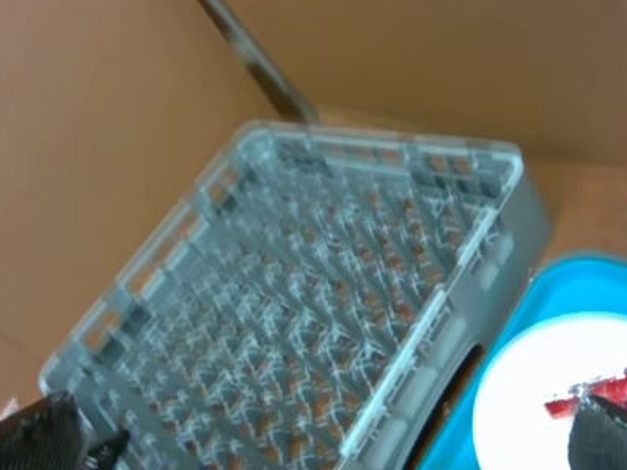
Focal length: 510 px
The along-axis distance from the fingertips to the plate located at <574, 348> works out to 29cm.
The TCP must translate sideways to align with the plate located at <574, 348>, by 21cm right.
